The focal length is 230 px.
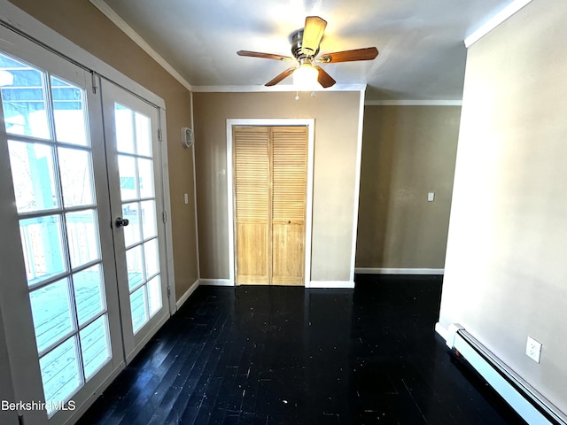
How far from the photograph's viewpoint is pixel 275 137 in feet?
8.87

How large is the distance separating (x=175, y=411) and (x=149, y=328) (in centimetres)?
79

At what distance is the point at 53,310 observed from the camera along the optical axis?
3.78 feet

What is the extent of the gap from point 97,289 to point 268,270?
182 centimetres

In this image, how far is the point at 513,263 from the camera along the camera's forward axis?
1410 millimetres

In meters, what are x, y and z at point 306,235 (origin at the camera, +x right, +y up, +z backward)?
(0.29, -0.29, -2.82)

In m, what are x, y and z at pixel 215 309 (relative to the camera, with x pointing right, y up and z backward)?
(-0.72, -1.03, -2.43)

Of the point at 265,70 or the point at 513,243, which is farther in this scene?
the point at 265,70

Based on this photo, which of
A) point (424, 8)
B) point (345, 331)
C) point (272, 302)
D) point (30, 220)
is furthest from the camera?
point (272, 302)

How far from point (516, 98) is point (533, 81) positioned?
114mm

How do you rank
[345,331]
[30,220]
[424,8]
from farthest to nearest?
[345,331] > [424,8] > [30,220]

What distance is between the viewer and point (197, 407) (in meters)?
1.37

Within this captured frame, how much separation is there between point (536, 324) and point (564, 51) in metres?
1.44

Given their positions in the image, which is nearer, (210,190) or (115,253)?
(115,253)

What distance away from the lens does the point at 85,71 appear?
50.7 inches

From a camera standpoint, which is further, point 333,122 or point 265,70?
point 333,122

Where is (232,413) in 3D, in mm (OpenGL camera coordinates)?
(-298, -1175, -1344)

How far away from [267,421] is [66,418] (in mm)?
1058

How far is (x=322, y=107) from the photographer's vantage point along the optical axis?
264 centimetres

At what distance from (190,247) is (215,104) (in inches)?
67.1

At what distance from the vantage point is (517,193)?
4.54ft

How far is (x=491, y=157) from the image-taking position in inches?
62.0

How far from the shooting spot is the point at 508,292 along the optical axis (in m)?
1.45
